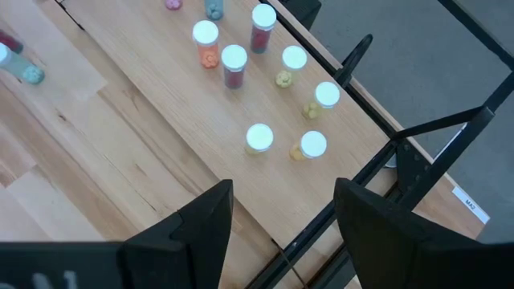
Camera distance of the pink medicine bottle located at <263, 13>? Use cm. 27.6 cm
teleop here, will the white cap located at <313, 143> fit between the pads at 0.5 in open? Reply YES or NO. NO
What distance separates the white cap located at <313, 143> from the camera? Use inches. 10.2 in
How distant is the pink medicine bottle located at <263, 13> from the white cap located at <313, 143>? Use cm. 14.8 cm
